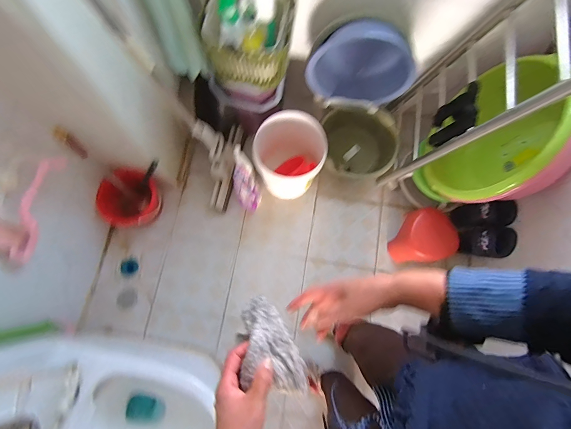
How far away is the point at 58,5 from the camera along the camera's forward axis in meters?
0.60

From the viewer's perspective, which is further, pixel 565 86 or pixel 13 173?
pixel 13 173

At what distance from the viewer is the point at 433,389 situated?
0.28 meters

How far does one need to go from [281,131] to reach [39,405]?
103.2cm

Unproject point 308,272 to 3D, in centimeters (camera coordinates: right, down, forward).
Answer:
(9.8, 24.4, 130.1)

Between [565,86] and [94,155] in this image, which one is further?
[94,155]

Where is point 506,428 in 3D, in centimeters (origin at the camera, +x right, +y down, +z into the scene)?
(14.5, 14.0, 20.2)

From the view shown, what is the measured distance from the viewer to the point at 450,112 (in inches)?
40.61

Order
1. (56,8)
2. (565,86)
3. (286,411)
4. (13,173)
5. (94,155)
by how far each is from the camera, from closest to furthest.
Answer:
(56,8), (565,86), (13,173), (94,155), (286,411)

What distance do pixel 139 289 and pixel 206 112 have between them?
2.585 feet

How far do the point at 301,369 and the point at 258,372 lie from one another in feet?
0.18

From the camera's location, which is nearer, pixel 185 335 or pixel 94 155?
pixel 94 155

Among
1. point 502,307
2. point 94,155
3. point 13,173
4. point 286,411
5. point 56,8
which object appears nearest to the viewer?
point 502,307

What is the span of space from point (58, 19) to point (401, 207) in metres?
1.29

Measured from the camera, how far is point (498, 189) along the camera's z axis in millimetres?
971

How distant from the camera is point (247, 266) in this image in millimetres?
1323

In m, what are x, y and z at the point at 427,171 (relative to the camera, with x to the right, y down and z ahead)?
(0.523, -0.159, 1.138)

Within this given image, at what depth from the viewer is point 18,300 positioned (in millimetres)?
949

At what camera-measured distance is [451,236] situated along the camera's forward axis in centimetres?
118.6

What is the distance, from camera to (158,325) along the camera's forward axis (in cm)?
124.7

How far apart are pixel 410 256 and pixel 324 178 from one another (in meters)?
0.49

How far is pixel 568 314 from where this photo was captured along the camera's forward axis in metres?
0.30

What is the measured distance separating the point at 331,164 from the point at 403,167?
1.021 ft
